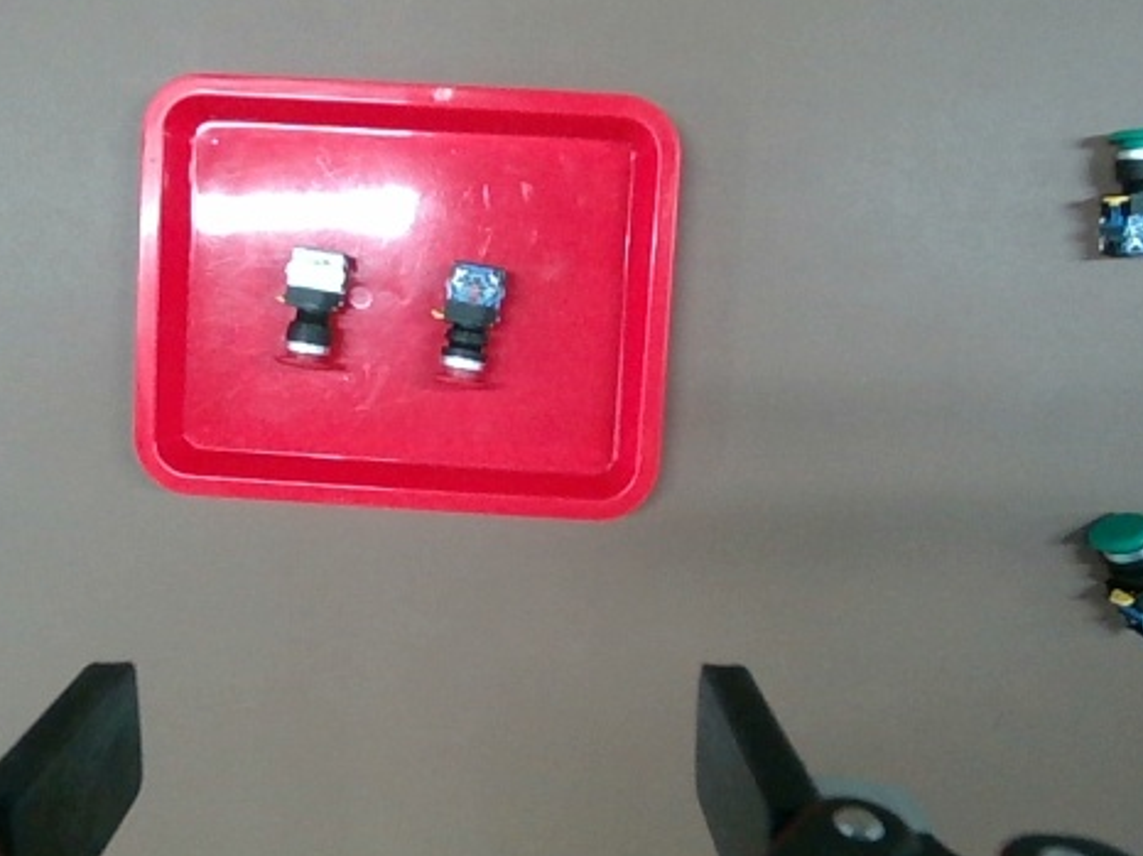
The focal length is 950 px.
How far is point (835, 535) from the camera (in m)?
0.631
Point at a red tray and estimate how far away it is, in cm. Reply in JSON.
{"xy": [413, 180], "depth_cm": 61.6}
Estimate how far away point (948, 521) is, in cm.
62.9
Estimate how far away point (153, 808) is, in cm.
65.5
